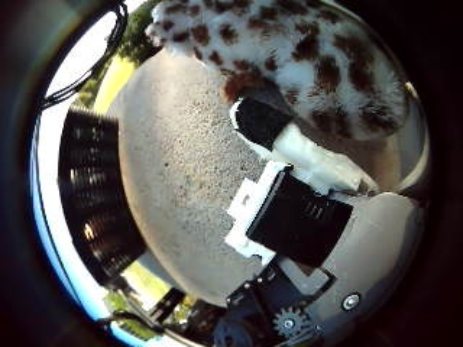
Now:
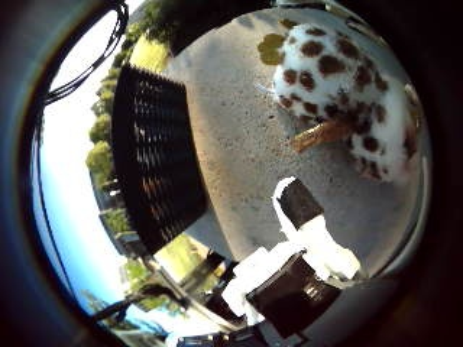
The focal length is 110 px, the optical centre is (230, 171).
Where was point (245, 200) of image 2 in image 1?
[168, 245]
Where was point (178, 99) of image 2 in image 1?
[109, 139]
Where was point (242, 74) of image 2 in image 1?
[151, 115]
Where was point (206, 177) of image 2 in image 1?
[137, 218]
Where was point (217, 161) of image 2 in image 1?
[140, 206]
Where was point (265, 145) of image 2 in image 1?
[168, 195]
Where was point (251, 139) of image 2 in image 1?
[157, 188]
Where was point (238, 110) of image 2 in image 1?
[146, 156]
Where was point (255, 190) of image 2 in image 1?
[172, 238]
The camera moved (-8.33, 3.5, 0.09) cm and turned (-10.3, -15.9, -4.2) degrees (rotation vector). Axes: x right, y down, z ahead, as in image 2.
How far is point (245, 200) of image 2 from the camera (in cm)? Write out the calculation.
Same point in image 1: (168, 245)
Lens distortion: too large to triangulate
Estimated depth ≈ 17.3 cm
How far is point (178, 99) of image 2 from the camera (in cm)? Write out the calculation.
Same point in image 1: (109, 139)
Lens distortion: too large to triangulate
Estimated depth ≈ 18.1 cm
